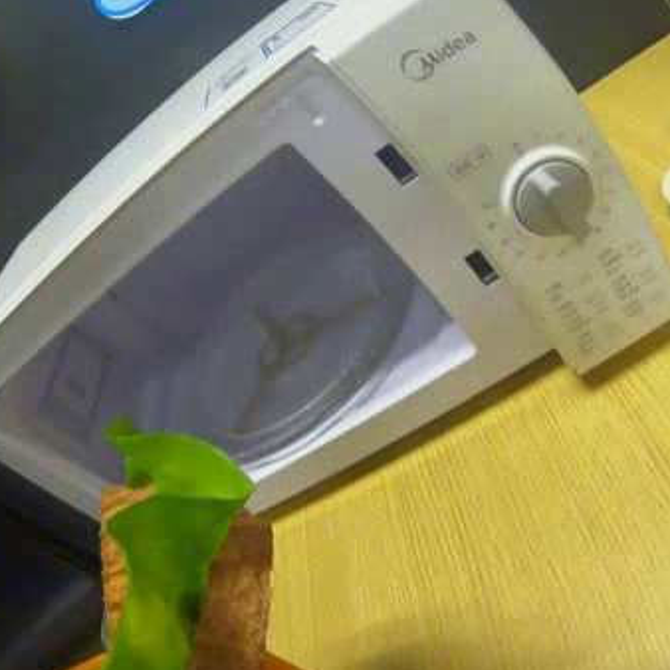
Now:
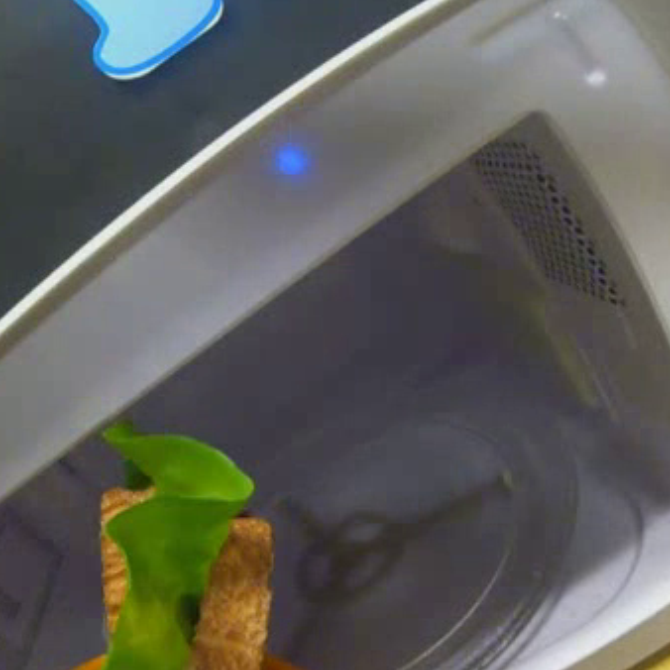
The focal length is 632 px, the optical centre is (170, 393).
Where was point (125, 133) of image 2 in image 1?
[129, 59]
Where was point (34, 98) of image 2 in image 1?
[54, 37]
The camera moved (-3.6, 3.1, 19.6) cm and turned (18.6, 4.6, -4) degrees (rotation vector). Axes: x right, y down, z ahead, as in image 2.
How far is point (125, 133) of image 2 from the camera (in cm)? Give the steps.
In image 1: (129, 59)
Lens distortion: too large to triangulate
Depth by eye: about 40.7 cm
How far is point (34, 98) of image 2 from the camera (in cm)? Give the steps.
In image 1: (54, 37)
Lens distortion: too large to triangulate
Depth by eye: about 40.1 cm
